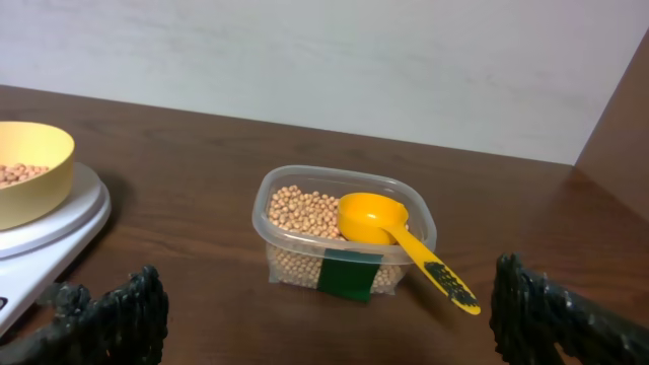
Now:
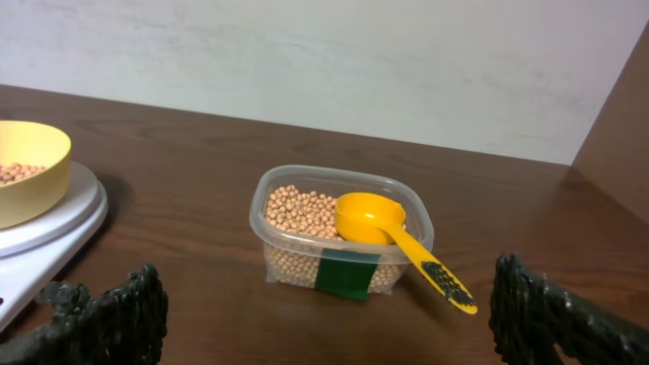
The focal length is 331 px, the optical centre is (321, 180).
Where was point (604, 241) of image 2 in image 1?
[608, 241]
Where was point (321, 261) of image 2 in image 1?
[324, 261]
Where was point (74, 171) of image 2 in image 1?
[77, 172]
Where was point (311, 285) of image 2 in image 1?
[314, 285]
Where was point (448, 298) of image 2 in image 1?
[451, 299]
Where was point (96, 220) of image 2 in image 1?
[100, 220]
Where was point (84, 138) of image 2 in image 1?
[87, 138]
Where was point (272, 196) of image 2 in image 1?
[274, 196]
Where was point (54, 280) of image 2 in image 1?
[56, 281]
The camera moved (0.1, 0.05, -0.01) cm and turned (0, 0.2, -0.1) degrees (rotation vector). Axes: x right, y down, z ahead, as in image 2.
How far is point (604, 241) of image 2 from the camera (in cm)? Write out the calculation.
Same point in image 1: (608, 241)
Lens distortion: small
Corrected for the turn = (608, 241) rotated by (0, -0.2, 0.1) degrees = (606, 241)
Parallax in x = 606 - 604 = 2 px, too small to triangulate
Estimated depth ≈ 44.5 cm
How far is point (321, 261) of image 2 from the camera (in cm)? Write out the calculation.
Same point in image 1: (324, 261)
Lens distortion: small
Corrected for the turn = (324, 261) rotated by (0, -0.2, 0.1) degrees = (323, 261)
Parallax in x = 323 - 321 = 2 px, too small to triangulate
Estimated depth ≈ 26.6 cm
